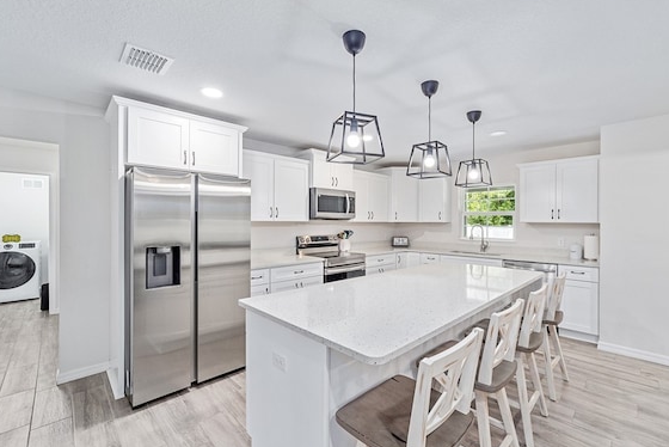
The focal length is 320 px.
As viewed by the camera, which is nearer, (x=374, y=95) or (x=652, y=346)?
(x=374, y=95)

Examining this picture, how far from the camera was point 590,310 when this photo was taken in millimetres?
3499

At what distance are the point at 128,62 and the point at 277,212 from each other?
216 cm

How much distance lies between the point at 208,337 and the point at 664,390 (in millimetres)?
3872

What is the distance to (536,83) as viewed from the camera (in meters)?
2.31

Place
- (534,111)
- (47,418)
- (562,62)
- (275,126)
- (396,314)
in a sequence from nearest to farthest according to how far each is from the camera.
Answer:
(396,314) → (562,62) → (47,418) → (534,111) → (275,126)

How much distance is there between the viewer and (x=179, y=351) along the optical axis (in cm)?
267

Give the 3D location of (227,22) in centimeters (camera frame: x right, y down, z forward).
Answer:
(-55, -104, 165)

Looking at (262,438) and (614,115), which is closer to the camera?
(262,438)

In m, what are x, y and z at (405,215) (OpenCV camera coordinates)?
(1.24, -0.14, 5.44)

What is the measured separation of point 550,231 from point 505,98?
2.59m

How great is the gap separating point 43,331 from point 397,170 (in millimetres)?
5335

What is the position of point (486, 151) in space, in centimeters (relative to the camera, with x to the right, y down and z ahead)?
(227, -107, 461)

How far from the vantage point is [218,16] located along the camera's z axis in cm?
160

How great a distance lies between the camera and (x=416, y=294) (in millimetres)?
2051

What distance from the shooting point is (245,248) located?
9.95ft

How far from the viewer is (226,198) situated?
290 centimetres

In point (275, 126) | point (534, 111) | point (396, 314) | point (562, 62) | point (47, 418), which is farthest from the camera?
point (275, 126)

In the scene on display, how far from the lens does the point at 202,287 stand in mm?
2774

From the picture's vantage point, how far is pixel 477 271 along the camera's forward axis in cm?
287

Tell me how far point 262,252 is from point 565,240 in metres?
4.08

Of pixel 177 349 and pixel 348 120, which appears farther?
pixel 177 349

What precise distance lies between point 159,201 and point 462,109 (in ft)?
8.93
